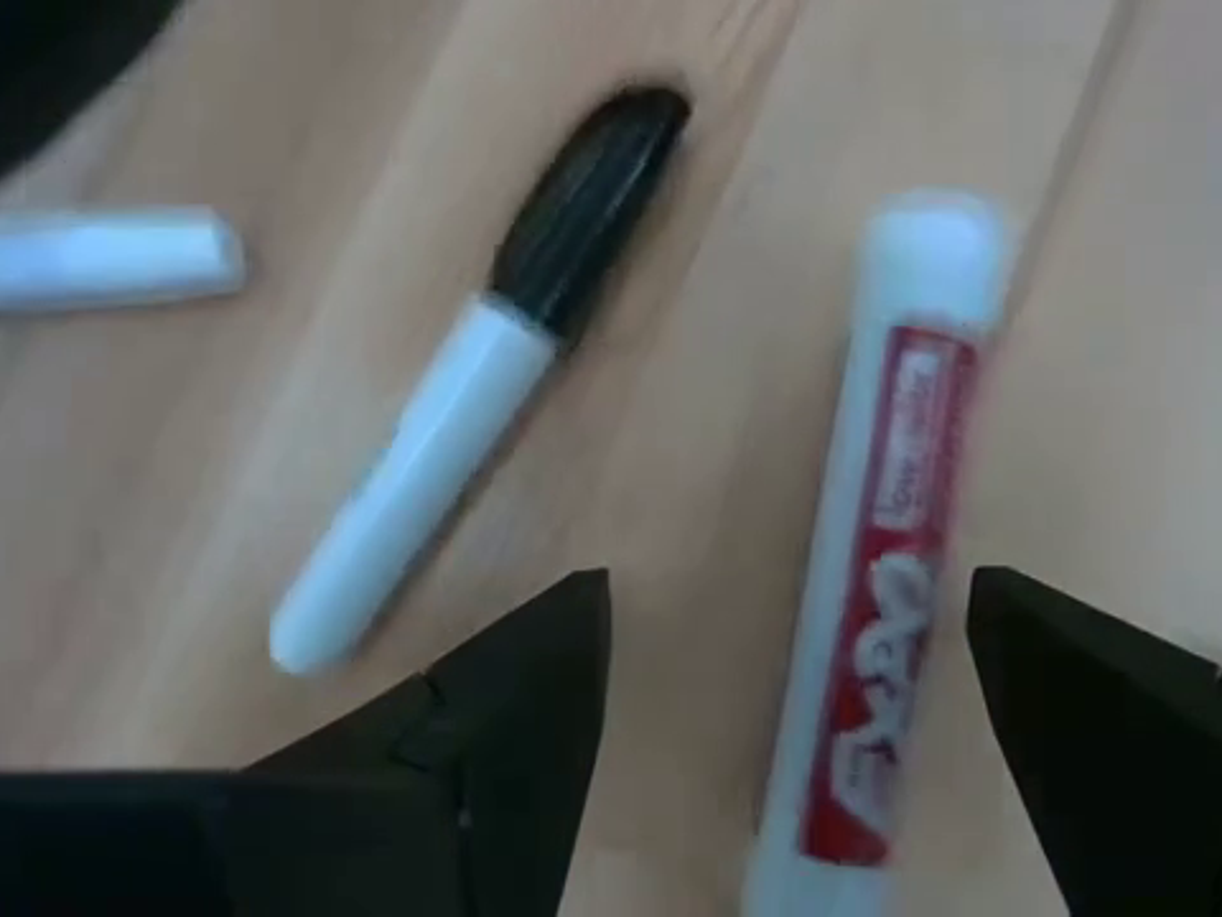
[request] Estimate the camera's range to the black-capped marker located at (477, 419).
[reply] 10 cm
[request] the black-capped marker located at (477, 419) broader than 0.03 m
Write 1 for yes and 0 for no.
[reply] 0
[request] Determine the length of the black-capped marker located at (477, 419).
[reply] 9 cm
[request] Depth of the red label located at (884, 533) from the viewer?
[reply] 9 cm
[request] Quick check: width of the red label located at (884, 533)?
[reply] 1 cm
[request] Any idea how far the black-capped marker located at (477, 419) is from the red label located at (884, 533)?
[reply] 5 cm
